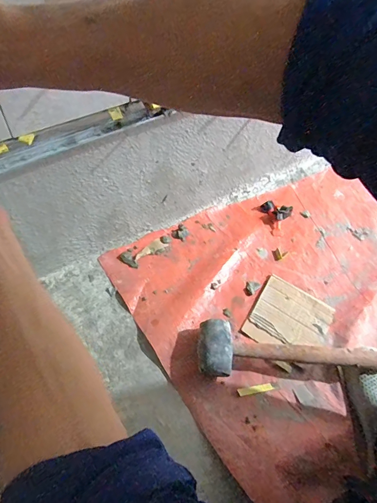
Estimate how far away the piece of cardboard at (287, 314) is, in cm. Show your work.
Opposite edges: (254, 303), (328, 343)
Physical size ≈ 17.4 cm
Apparent size = sqrt((328 - 254)^2 + (343 - 303)^2) = 84 px
Focal length ≈ 350 px
Depth = focal length * physical size / apparent size = 350 * 17.4 / 84 = 72.5 cm
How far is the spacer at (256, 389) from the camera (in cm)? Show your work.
Opposite edges: (237, 393), (274, 386)
Physical size ≈ 7.1 cm
Apparent size = sqrt((274 - 237)^2 + (393 - 386)^2) = 38 px
Depth = focal length * physical size / apparent size = 350 * 7.1 / 38 = 65.4 cm
